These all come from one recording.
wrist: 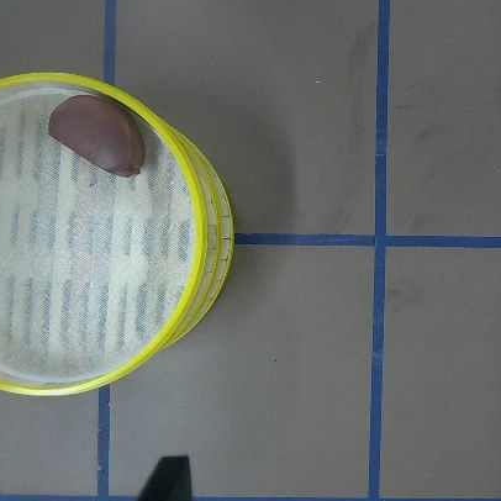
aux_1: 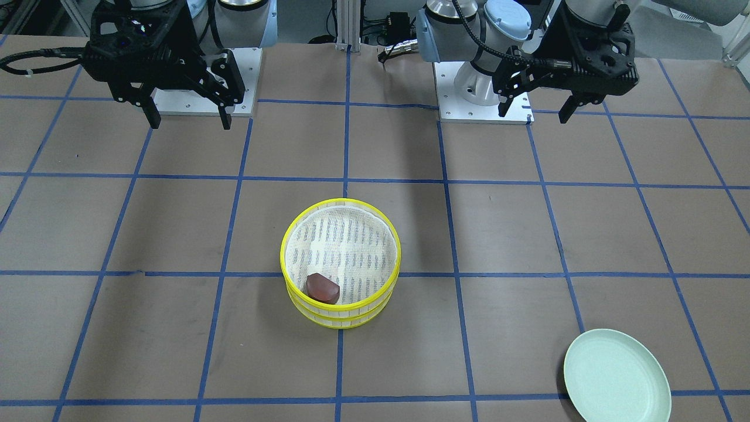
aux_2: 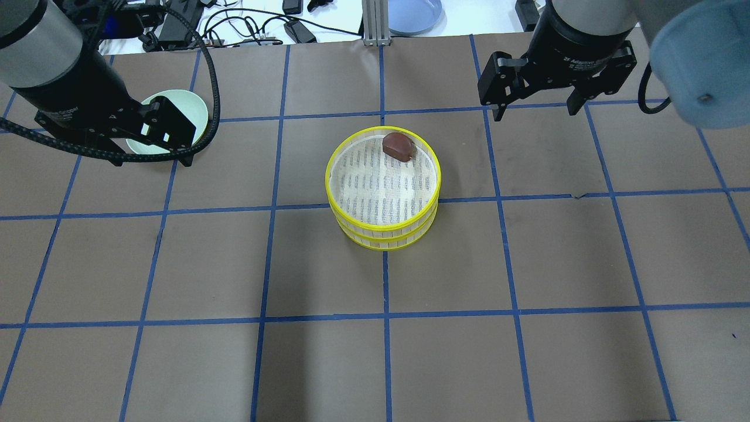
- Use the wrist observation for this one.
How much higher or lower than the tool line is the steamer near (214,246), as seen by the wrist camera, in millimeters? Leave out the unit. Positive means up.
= 39
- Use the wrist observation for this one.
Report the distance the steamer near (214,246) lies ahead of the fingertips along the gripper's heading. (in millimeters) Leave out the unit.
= 271
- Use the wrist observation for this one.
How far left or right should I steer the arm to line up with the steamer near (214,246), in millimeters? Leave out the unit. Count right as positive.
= -91
